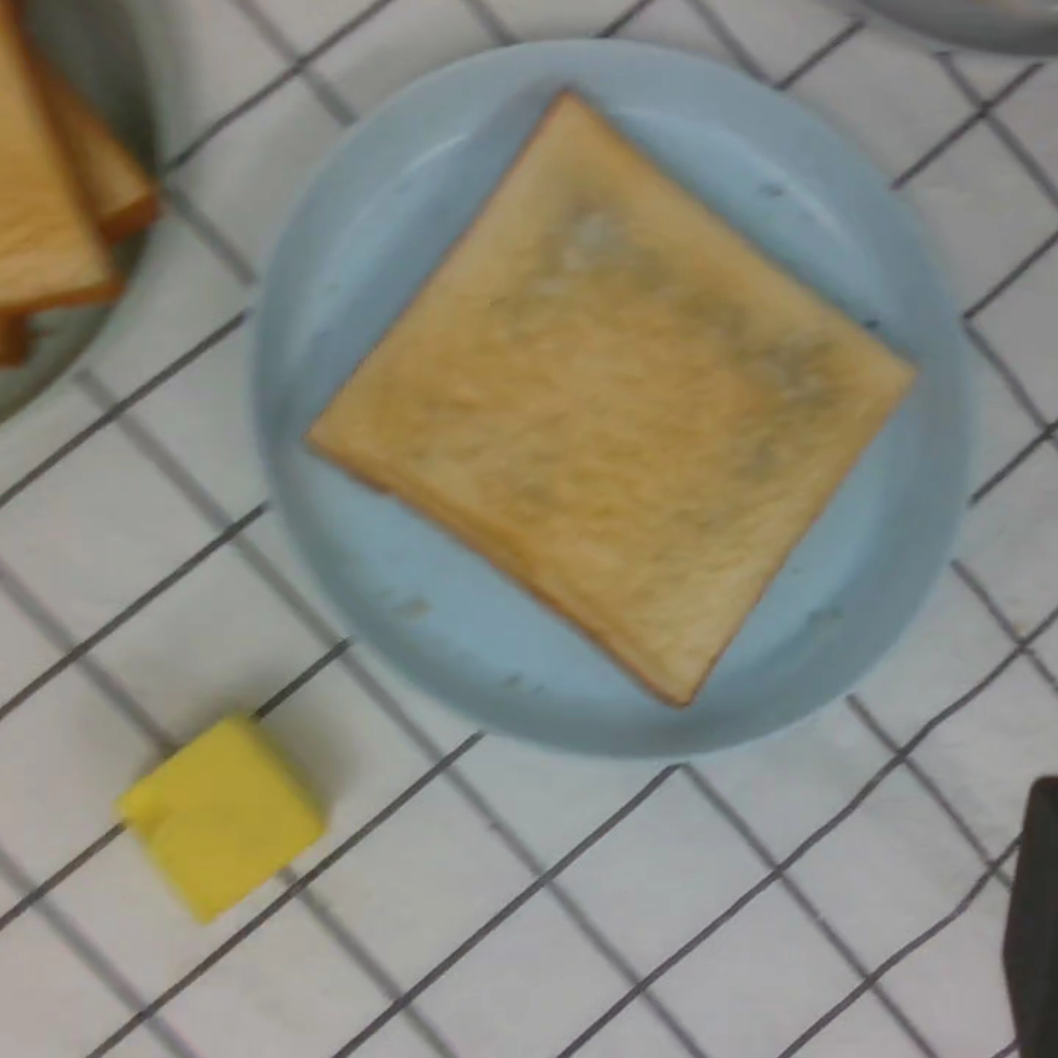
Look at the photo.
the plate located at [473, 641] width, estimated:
0.19 meters
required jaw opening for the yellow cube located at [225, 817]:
0.04 meters
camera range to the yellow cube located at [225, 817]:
0.30 meters
